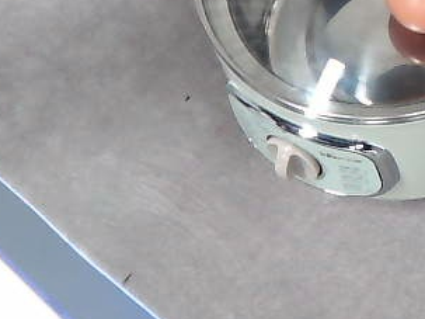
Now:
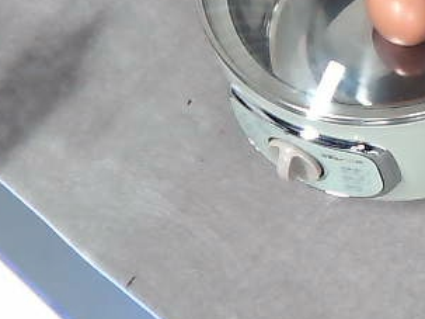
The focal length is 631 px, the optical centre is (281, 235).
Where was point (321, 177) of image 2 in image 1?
[320, 176]
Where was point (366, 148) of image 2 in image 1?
[365, 147]
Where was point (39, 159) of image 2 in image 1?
[37, 154]
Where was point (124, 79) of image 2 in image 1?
[122, 74]
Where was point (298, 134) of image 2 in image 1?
[296, 132]
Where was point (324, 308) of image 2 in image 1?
[322, 307]
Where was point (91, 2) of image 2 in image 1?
out of view
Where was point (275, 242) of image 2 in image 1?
[273, 240]
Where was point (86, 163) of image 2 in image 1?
[83, 159]
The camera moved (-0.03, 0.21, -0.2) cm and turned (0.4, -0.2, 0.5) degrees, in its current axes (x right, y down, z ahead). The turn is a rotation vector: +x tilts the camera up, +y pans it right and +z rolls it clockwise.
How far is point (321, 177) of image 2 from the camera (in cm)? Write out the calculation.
Match in image 1: (320, 176)
Lens distortion: small
Without the rotation = (320, 176) rotated by (-0.4, 0.2, -0.5) degrees = (322, 180)
Shift in y = 180 - 177 = 3 px, too small to triangulate
Depth by eye ≈ 40.6 cm
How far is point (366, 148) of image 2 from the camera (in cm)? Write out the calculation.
Match in image 1: (365, 147)
Lens distortion: small
Without the rotation = (365, 147) rotated by (-0.4, 0.2, -0.5) degrees = (366, 151)
Shift in y = 151 - 148 = 3 px, too small to triangulate
Depth by eye ≈ 36.0 cm
